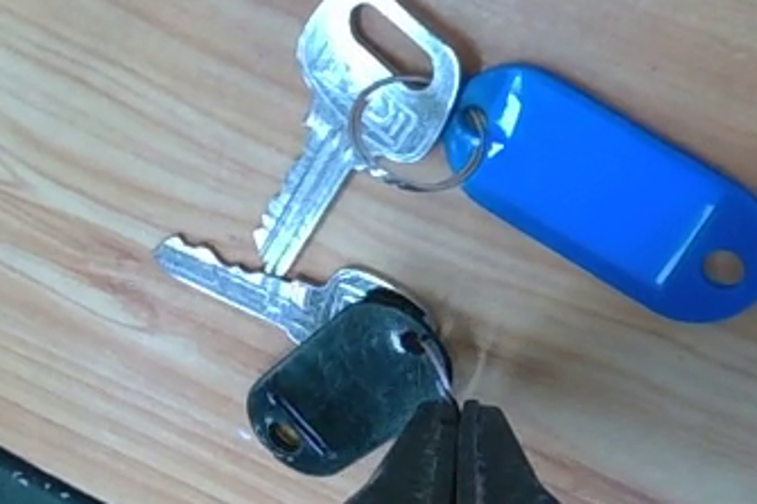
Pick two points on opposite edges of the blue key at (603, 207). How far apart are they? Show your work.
Real span ≈ 2.1 cm
Opposite edges: (572, 260), (648, 132)
Span in pixels = √((648 − 572)² + (260 − 132)²) = 149 px
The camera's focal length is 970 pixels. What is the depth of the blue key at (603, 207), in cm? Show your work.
Distance from the camera = focal length × real span ÷ span in pixels = 970 × 2.1 ÷ 149 = 13.7 cm
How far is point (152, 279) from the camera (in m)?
0.175
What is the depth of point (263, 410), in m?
0.168
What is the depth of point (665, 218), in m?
0.128
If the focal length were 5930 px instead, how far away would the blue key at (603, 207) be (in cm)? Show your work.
Distance from the camera = focal length × real span ÷ span in pixels = 5930 × 2.1 ÷ 149 = 83.6 cm
